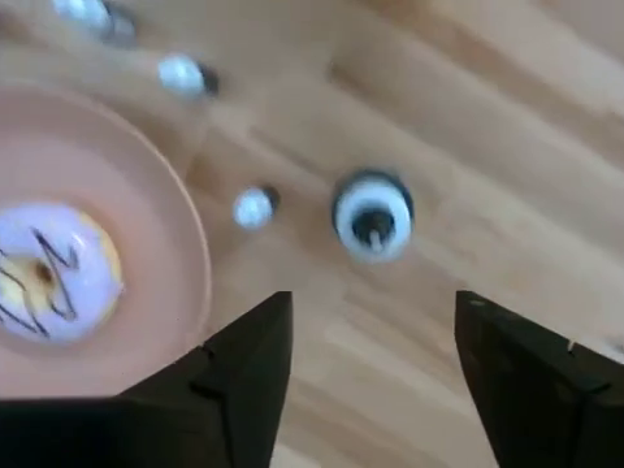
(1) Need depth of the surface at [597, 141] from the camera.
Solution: roughly 21.3 centimetres
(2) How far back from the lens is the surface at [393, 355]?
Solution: roughly 25.8 centimetres
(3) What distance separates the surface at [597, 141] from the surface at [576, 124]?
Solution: roughly 1.5 centimetres
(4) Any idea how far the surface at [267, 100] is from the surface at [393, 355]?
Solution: roughly 16.9 centimetres
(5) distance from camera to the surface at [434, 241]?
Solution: roughly 23.8 centimetres
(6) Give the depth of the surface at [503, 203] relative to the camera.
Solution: roughly 22.8 centimetres
